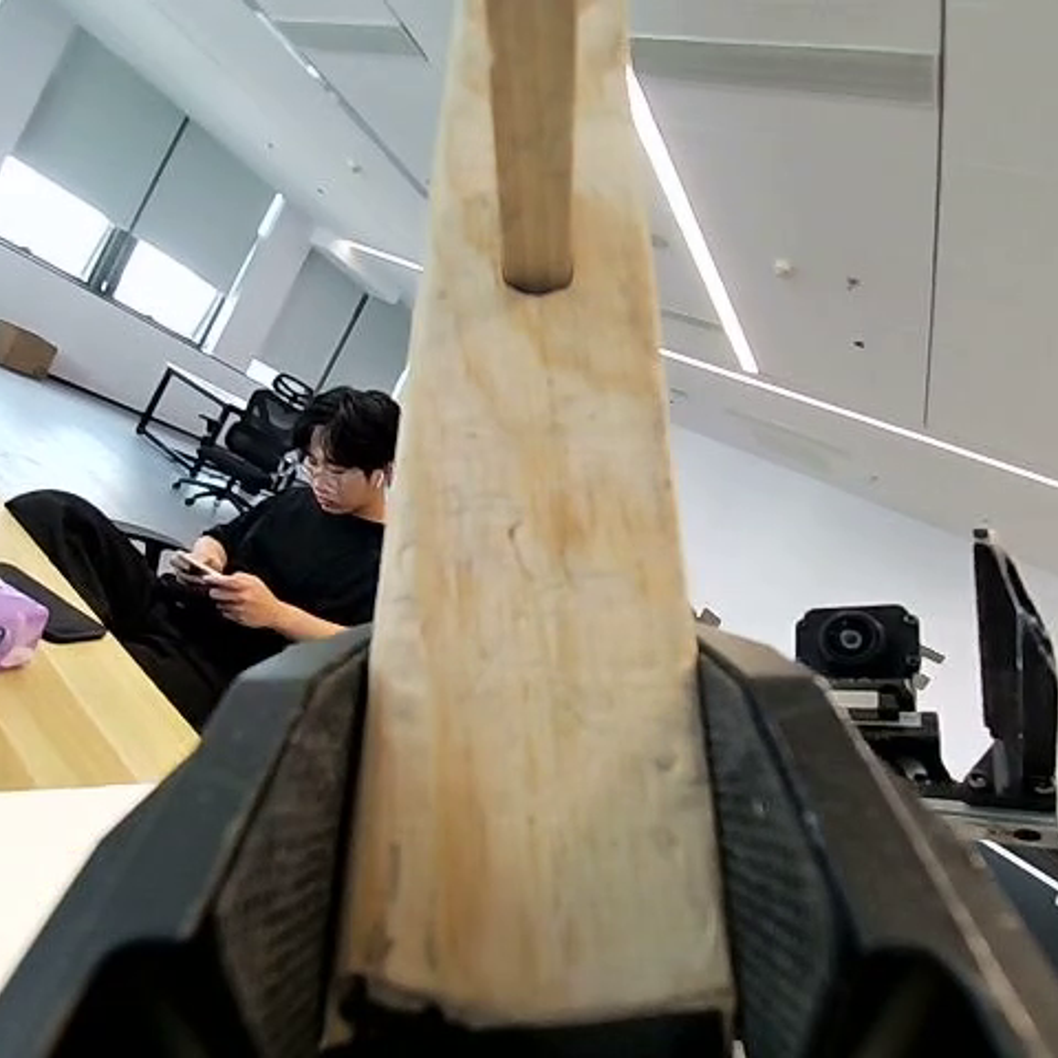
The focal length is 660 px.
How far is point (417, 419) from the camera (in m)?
0.098
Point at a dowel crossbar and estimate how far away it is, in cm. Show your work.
Position in the image: (532, 133)
Edges: (494, 147), (574, 147)
Apparent size = 574 - 494 = 80 px
Actual size: about 1.1 cm
Depth = focal length * actual size / apparent size = 660 * 1.1 / 80 = 9.1 cm
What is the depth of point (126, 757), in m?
0.608
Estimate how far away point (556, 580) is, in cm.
8.8
